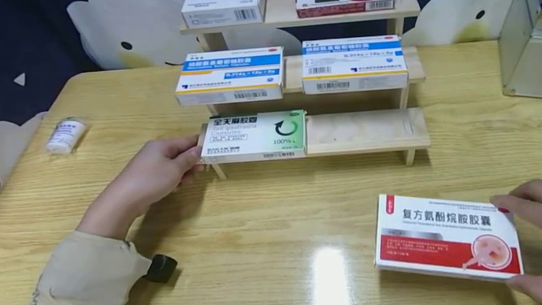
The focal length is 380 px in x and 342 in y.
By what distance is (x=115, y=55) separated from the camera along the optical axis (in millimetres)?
700

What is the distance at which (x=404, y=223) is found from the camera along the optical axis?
1.171 ft

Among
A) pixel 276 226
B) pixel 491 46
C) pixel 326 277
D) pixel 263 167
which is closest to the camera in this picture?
pixel 326 277

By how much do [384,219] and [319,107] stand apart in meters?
0.263

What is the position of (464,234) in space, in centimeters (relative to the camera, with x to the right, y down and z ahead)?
(18.0, 8.6, 34.0)

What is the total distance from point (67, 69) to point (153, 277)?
0.474 m

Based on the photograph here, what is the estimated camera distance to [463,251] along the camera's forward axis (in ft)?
1.091

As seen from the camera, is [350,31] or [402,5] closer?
[402,5]

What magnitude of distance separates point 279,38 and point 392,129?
296 mm

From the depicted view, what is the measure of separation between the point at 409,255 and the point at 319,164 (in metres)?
0.198

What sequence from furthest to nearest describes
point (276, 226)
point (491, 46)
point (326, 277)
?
point (491, 46) > point (276, 226) > point (326, 277)

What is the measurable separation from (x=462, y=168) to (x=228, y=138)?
0.990 ft

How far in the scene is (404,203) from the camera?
36.7cm

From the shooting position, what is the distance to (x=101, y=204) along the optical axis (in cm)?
40.8

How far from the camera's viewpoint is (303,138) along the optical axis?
454mm

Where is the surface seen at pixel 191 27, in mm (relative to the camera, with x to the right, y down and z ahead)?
(-97, -169, 466)

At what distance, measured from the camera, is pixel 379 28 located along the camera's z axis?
58.6cm

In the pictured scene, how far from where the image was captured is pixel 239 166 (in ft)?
1.744

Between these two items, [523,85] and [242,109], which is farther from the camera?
[242,109]

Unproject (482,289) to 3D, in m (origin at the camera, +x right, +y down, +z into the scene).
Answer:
(0.218, 0.157, 0.378)

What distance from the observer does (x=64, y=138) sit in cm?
59.9

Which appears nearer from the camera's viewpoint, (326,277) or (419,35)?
(326,277)

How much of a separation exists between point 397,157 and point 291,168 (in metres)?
0.144
